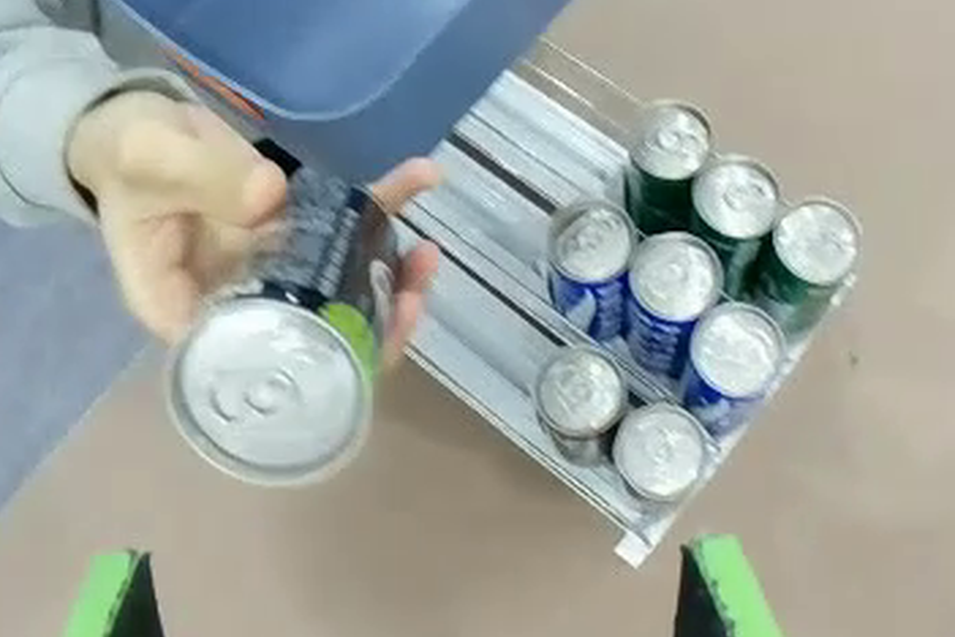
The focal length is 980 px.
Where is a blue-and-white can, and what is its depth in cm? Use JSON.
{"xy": [589, 230], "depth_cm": 55.5}
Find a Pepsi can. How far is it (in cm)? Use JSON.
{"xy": [738, 344], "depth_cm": 51.4}
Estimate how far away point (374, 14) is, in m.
0.528
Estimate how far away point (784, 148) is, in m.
0.697
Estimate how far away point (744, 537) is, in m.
0.610
